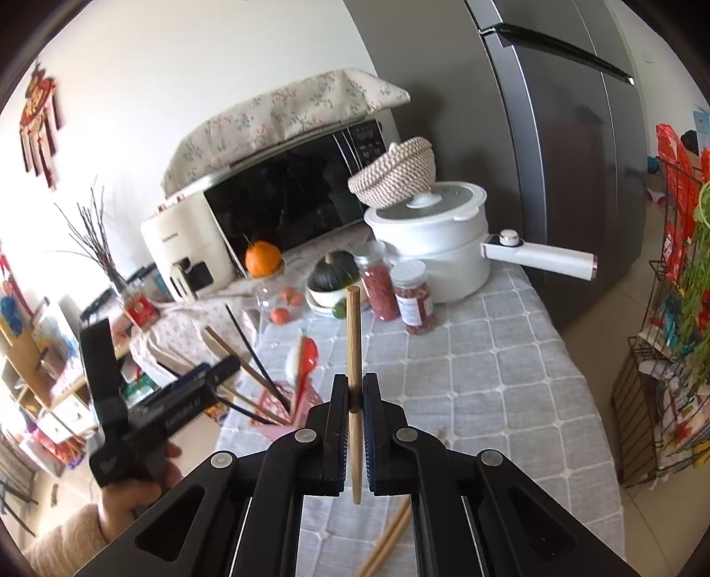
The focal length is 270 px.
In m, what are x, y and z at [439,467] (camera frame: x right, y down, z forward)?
(0.021, 0.040, 0.061)

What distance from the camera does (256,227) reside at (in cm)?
59.6

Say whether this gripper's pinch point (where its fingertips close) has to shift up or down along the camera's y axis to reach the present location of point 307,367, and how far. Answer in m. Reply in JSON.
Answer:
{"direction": "down", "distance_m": 0.028}

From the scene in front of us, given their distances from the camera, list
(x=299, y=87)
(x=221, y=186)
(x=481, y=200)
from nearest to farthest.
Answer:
1. (x=481, y=200)
2. (x=299, y=87)
3. (x=221, y=186)

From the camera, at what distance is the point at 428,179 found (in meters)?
0.421

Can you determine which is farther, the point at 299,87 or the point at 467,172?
the point at 467,172

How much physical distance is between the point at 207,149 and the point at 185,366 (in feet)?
2.004

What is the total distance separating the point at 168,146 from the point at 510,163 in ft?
3.303

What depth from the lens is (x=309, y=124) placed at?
0.486 m

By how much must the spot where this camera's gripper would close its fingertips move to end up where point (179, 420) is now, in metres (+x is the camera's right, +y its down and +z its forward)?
(-0.122, 0.037, 0.019)

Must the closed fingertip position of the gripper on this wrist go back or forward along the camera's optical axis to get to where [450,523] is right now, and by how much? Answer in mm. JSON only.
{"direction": "back", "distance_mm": 87}

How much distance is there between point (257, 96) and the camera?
1.396 ft

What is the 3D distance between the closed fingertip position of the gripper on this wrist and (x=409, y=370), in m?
0.300

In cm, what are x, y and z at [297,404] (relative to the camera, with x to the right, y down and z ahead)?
(-7.1, 11.0, 30.9)

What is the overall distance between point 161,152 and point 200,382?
933 millimetres

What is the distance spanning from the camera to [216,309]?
672 millimetres

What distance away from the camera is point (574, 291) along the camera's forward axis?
1.888 ft

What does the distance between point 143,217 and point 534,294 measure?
118.2cm

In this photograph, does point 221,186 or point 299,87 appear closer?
point 299,87

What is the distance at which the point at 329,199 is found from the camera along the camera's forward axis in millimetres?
617

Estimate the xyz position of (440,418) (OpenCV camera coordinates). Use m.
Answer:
(0.111, 0.141, 0.332)

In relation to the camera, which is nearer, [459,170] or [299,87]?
[299,87]

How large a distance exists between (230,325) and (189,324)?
0.428 ft

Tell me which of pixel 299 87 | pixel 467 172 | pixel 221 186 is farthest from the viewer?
pixel 467 172

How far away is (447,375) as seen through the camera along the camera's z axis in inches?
15.00

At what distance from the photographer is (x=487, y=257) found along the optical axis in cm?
43.6

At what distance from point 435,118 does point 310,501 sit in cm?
85.2
